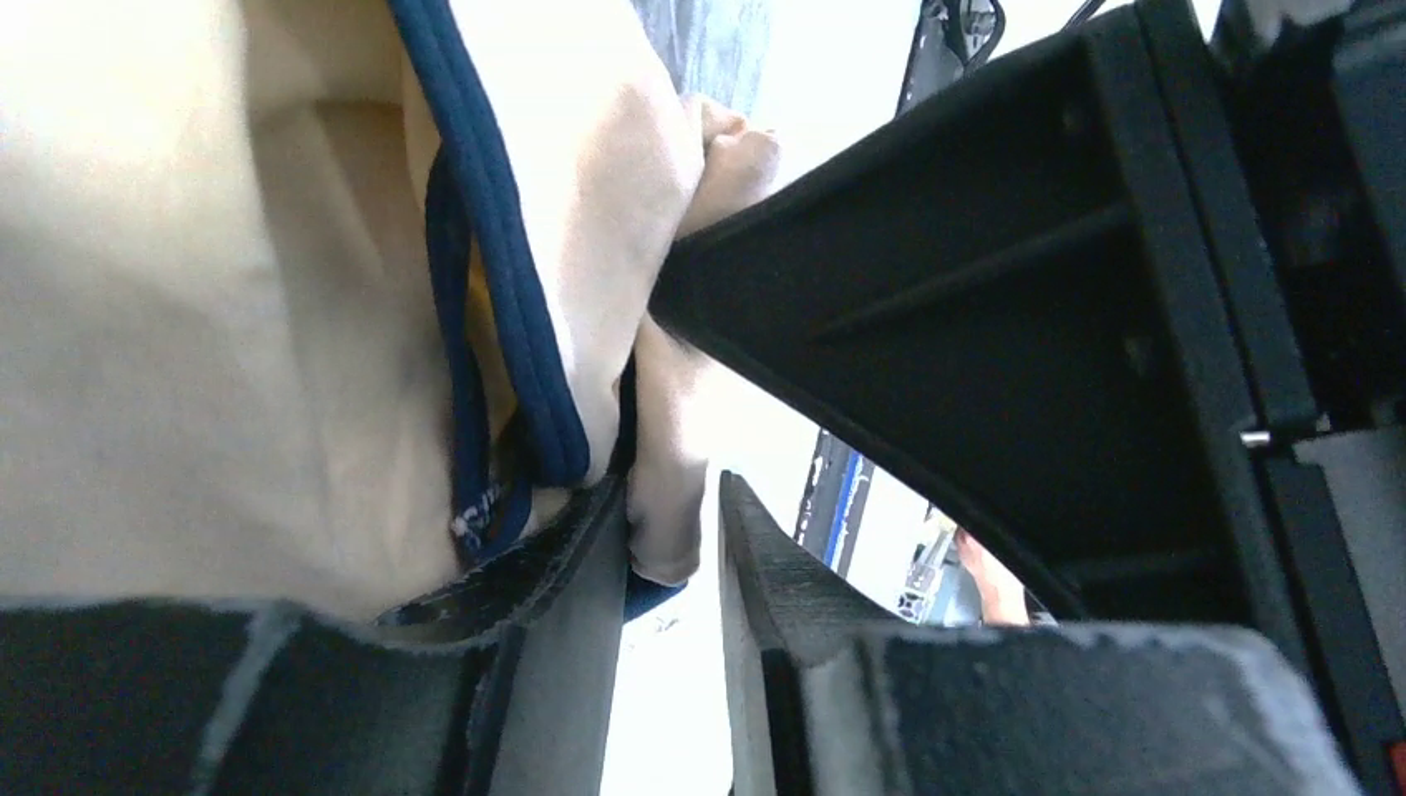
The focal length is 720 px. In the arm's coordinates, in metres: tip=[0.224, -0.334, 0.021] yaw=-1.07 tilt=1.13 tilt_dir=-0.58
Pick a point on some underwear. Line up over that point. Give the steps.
Underwear: pixel (249, 332)
Where the gripper would land: (616, 469)
Offset right in the image ≈ -0.069 m
Offset up in the image ≈ 0.053 m
Image right, in the arm's axes = (cos(yaw), sin(yaw)) = (cos(-1.07), sin(-1.07)) = (0.480, -0.877)
Image up, in the arm's axes = (-sin(yaw), cos(yaw)) = (0.877, 0.480)
Move = offset right × image right + offset up × image up = -0.069 × (0.480, -0.877) + 0.053 × (0.877, 0.480) = (0.013, 0.086) m
Goal = tip + move = (0.224, -0.334) + (0.013, 0.086) = (0.237, -0.248) m
Length of the move = √(0.013² + 0.086²) = 0.087 m
Lined up before the move (within 0.02 m)? 0.087 ≥ 0.02, so no
